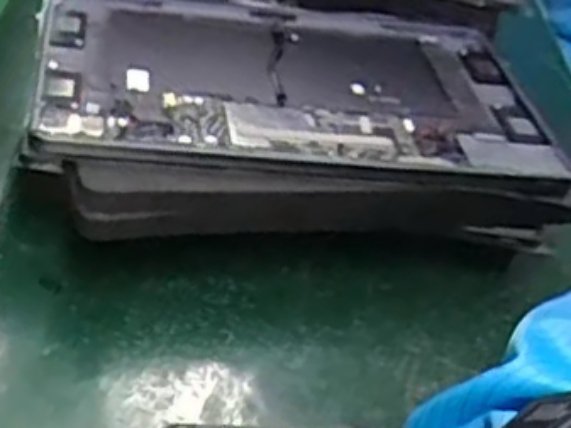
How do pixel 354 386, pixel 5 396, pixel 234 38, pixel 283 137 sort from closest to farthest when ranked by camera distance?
1. pixel 5 396
2. pixel 354 386
3. pixel 283 137
4. pixel 234 38

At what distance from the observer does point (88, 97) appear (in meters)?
0.47

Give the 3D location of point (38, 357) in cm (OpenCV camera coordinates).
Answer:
(-10.3, 6.0, 41.1)

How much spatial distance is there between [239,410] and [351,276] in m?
0.10

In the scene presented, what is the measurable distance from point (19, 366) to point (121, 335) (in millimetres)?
47

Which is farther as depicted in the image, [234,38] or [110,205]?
[234,38]

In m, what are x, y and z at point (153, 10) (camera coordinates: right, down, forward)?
(-0.075, -0.115, 0.566)

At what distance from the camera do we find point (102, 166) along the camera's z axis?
1.421 feet

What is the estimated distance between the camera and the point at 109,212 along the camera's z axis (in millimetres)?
424

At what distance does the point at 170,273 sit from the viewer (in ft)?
1.53

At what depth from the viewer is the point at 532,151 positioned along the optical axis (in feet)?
1.64

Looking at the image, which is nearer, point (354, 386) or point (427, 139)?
point (354, 386)

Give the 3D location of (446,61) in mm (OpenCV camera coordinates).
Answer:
(89, -85, 566)

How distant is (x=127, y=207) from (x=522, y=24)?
1.002ft

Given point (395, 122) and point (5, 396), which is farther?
point (395, 122)

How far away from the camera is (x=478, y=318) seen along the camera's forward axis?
18.80 inches

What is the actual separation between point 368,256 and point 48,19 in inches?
8.40

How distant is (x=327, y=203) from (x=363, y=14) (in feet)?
0.61

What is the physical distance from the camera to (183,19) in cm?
56.3

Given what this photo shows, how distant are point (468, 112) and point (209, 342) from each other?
18.9cm

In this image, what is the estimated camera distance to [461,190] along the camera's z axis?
47.2 centimetres

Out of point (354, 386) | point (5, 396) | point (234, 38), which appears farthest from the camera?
point (234, 38)

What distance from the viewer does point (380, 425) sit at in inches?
16.24
